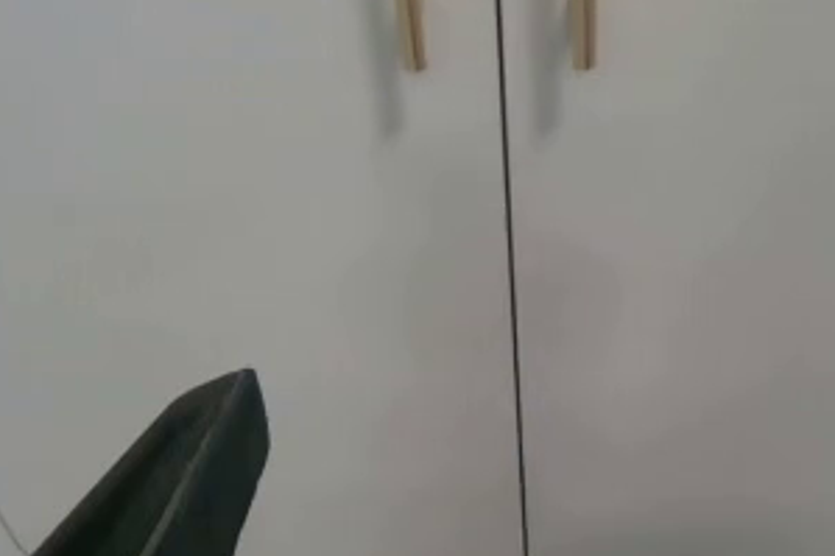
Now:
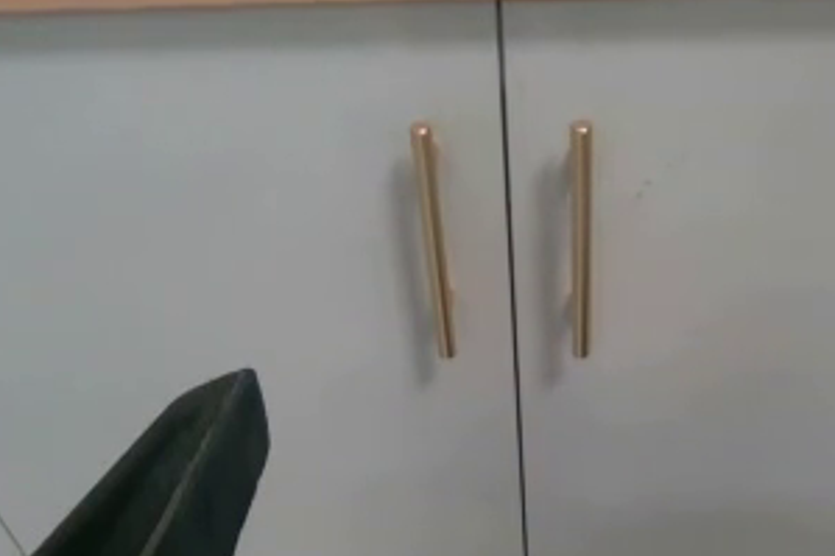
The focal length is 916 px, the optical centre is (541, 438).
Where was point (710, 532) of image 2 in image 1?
[738, 360]
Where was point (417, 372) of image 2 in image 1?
[384, 115]
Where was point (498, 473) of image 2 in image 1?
[484, 268]
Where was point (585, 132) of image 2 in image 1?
out of view
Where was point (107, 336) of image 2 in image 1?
out of view
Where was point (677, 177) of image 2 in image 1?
out of view
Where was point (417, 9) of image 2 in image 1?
out of view
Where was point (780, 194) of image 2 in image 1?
out of view
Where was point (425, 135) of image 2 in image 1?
out of view
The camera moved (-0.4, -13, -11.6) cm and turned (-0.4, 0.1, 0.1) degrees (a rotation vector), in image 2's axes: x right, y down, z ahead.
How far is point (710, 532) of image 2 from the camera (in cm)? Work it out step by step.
Match in image 1: (738, 360)
Lens distortion: small
Corrected for the turn = (738, 360) rotated by (0.4, -0.1, -0.1) degrees = (736, 353)
Parallax in y = 353 - 532 = -179 px
Pixels from centre = 353 - 438 = -85 px
Depth = (focal length * move down - pixels from centre * move ahead) / parallax = (916 * (-13) - (-85) * (-11.6)) / (-179) = (-11908 - 986) / (-179) = -12894 / (-179) = 72.0 cm
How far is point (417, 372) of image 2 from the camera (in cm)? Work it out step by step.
Match in image 1: (384, 115)
Lens distortion: small
Corrected for the turn = (384, 115) rotated by (0.4, -0.1, -0.1) degrees = (381, 108)
Parallax in y = 108 - 372 = -264 px
Pixels from centre = 108 - 438 = -330 px
Depth = (focal length * move down - pixels from centre * move ahead) / parallax = (916 * (-13) - (-330) * (-11.6)) / (-264) = (-11908 - 3828) / (-264) = -15736 / (-264) = 59.6 cm
